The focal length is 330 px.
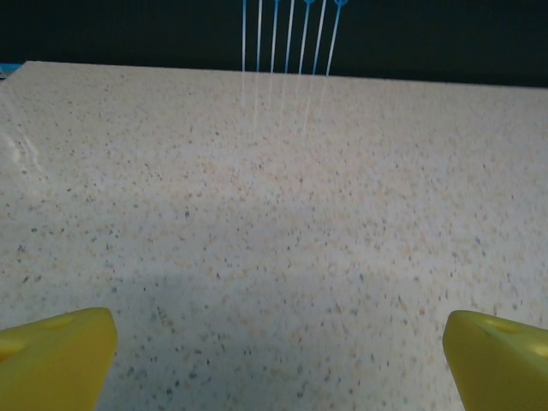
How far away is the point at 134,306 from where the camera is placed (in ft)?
0.61

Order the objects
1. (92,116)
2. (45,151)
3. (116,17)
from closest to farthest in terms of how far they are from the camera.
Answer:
(45,151) → (92,116) → (116,17)

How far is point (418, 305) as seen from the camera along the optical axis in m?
0.20

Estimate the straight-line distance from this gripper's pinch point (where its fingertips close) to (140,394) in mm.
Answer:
105

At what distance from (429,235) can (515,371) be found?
0.19 m

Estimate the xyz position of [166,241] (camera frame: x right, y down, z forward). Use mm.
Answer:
(-71, 24, 221)

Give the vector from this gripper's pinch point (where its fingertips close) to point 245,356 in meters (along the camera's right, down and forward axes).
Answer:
(-0.016, 0.044, 0.079)

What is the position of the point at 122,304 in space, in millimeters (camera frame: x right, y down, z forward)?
(-86, 56, 187)

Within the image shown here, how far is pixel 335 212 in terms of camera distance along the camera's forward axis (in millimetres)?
252

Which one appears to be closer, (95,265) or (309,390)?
(309,390)

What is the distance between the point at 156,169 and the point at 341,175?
15.5 centimetres

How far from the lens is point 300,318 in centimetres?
18.9

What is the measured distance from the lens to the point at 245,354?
0.17 metres

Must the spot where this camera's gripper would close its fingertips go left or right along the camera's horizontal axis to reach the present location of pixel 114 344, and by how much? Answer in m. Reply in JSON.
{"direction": "left", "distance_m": 0.047}

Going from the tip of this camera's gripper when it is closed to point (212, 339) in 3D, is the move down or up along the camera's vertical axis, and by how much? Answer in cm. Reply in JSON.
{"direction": "down", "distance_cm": 3.7}

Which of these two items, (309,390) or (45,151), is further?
(45,151)

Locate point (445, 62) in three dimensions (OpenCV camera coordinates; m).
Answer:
(0.234, -0.195, 0.450)

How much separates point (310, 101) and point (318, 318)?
261 mm

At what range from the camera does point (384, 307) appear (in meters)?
0.20

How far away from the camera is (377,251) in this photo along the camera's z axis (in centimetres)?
22.8

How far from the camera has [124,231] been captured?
22.5cm

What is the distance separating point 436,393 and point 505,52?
18.58 inches

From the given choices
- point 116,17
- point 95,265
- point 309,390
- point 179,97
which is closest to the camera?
point 309,390

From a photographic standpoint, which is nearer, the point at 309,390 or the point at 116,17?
the point at 309,390

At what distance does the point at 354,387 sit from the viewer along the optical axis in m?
0.17

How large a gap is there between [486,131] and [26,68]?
53.3 cm

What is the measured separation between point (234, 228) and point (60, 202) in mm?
129
